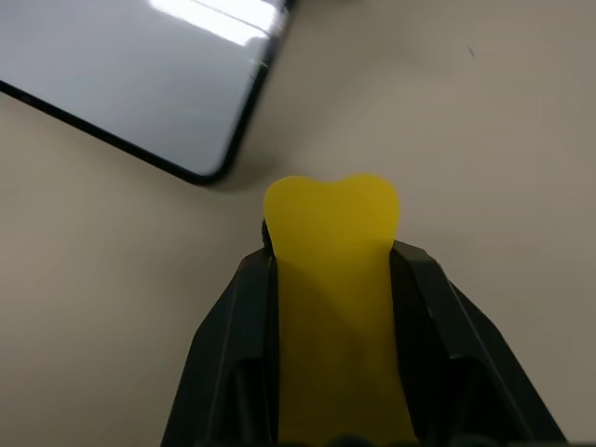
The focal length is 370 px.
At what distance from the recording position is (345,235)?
9.0 centimetres

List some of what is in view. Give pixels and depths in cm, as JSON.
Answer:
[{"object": "eraser", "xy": [332, 280], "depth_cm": 8.5}]

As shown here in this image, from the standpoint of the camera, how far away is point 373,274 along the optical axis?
86 millimetres

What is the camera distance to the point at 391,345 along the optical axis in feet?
0.268

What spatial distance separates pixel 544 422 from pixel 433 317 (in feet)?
0.070

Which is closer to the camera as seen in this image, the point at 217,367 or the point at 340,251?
the point at 217,367

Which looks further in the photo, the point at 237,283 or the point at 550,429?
the point at 237,283

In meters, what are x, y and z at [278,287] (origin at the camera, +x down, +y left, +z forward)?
(0.015, 0.003, 0.085)

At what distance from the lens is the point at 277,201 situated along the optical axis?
92 millimetres

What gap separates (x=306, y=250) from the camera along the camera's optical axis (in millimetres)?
87

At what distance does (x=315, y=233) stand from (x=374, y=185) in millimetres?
22

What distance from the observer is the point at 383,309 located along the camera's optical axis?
3.29 inches

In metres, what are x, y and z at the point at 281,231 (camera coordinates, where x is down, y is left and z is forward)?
(0.002, 0.003, 0.089)

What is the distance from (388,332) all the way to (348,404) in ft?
0.059

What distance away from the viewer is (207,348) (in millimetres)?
63

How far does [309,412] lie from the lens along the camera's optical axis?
0.078 meters
